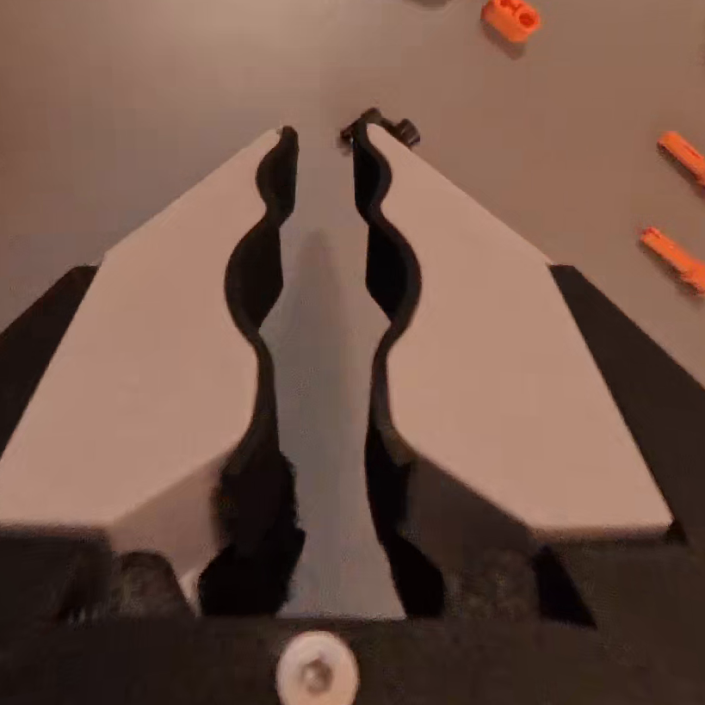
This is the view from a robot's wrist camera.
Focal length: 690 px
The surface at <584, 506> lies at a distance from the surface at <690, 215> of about 16 centimetres.
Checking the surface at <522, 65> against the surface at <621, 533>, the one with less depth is the surface at <621, 533>.
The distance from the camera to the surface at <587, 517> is 7 centimetres.
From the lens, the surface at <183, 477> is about 7 centimetres away.
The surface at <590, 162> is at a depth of 19 centimetres.
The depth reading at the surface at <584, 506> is 7 centimetres.
